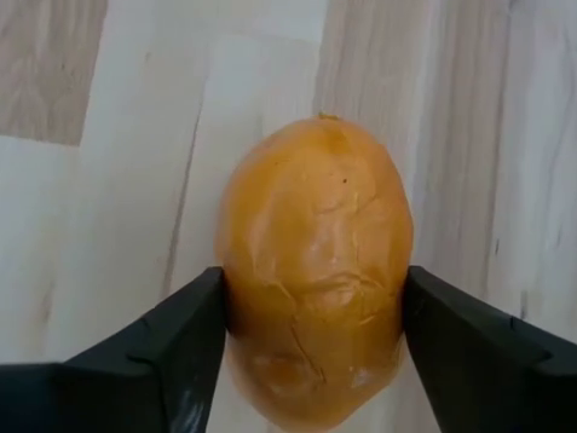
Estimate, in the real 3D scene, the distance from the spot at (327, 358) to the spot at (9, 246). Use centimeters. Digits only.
12.7
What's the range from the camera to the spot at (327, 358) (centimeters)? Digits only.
9.0
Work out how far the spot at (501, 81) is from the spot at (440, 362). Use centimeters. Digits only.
12.8
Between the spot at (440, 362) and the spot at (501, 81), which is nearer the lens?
spot at (440, 362)
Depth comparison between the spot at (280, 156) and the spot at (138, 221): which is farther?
spot at (138, 221)
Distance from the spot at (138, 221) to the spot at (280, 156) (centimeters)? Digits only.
7.6
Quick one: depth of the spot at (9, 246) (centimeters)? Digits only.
14.2
